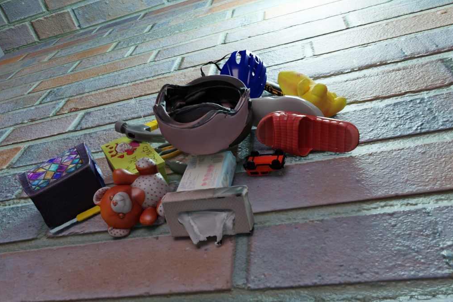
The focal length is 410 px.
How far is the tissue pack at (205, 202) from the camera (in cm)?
84.1
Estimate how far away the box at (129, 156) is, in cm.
111.7
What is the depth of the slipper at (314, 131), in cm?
96.7
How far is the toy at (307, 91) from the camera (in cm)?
113.2
